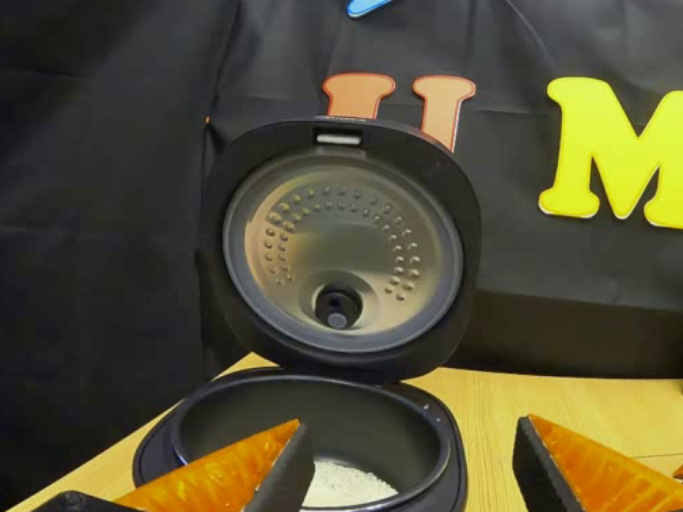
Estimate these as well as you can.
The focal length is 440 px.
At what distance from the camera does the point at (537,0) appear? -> Roughly 25.5 inches.
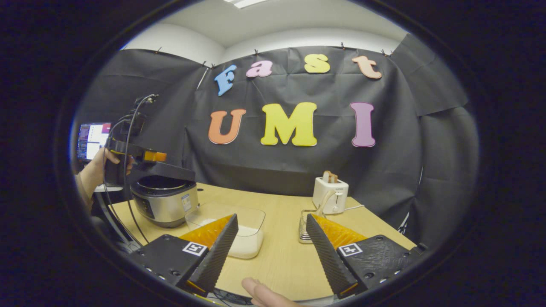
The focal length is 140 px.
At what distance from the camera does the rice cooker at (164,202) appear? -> Roughly 13.0 inches.
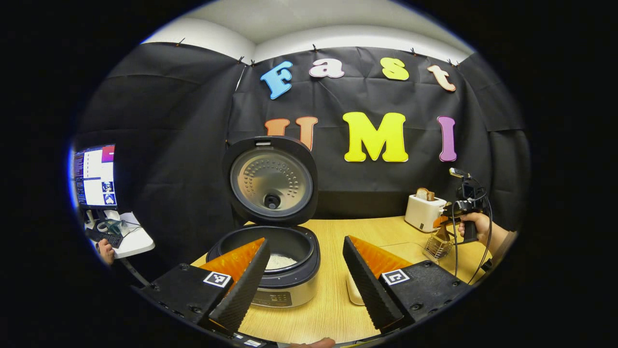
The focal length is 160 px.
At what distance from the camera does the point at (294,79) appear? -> Roughly 32.0 inches.
